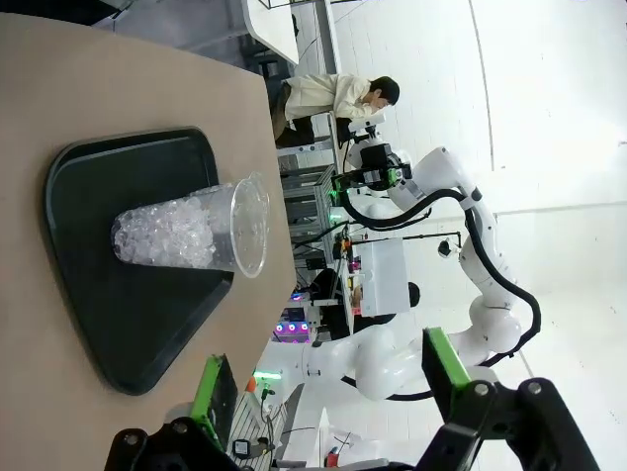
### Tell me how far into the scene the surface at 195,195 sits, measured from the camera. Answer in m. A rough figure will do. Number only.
0.3

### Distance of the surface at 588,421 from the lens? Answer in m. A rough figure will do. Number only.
2.0

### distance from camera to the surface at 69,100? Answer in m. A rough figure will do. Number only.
0.3

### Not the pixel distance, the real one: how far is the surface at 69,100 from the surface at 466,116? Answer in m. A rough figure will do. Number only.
3.9

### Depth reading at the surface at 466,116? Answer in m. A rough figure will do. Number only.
3.5

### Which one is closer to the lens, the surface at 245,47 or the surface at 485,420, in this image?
surface at 485,420

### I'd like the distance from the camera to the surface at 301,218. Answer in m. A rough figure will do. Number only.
2.9

